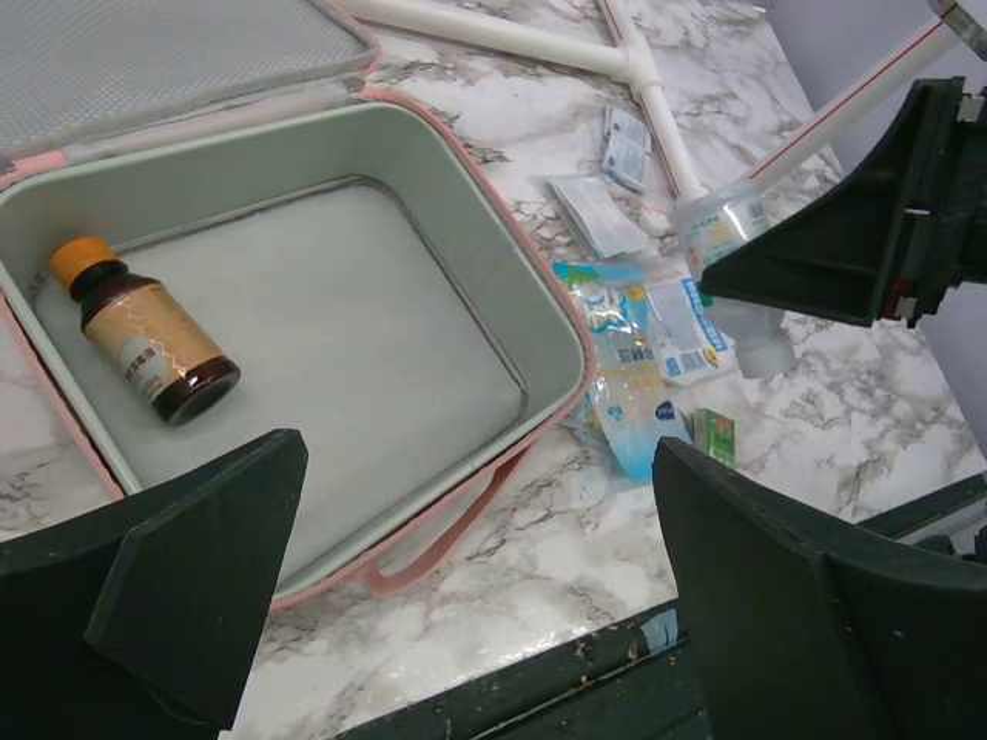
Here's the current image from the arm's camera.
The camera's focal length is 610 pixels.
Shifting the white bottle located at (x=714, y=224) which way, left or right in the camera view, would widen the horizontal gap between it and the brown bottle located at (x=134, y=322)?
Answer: Right
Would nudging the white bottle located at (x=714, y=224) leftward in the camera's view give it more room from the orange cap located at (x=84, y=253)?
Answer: No
